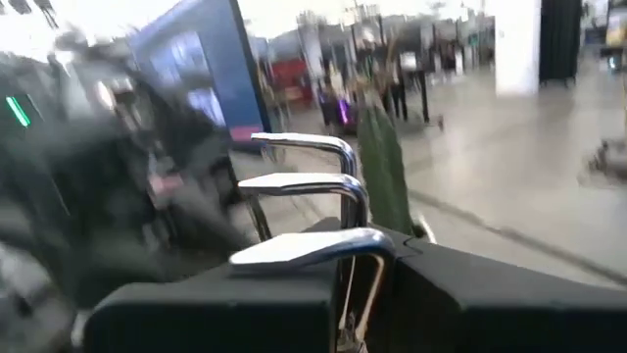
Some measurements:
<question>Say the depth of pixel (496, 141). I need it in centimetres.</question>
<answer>Pixel (496, 141) sits 378 cm from the camera.</answer>
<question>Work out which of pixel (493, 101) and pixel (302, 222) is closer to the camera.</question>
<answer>Comparing pixel (493, 101) with pixel (302, 222), the nearer to the camera is pixel (302, 222).</answer>
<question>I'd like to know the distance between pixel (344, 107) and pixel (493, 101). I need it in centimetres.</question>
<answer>As the crow flies, pixel (344, 107) to pixel (493, 101) is 251 cm.</answer>
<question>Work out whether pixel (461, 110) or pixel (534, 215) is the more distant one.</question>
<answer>Seen from the camera, of pixel (461, 110) and pixel (534, 215) the further one is pixel (461, 110).</answer>
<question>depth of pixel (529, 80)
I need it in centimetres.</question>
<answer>Pixel (529, 80) has a depth from the camera of 511 cm.</answer>
